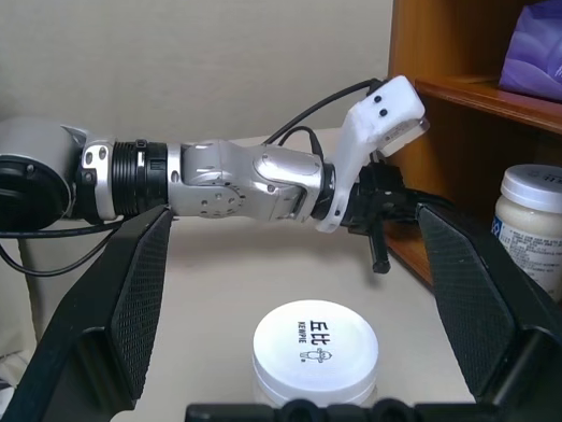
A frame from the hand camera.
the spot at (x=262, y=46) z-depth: 0.925 meters
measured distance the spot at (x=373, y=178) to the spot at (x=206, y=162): 0.129 meters
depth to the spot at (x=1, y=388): 0.974 meters
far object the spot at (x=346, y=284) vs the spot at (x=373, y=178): the spot at (x=346, y=284)
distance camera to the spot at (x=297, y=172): 0.316 meters
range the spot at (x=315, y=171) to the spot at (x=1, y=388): 1.049 meters
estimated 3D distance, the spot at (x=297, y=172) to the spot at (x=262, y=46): 0.698 meters
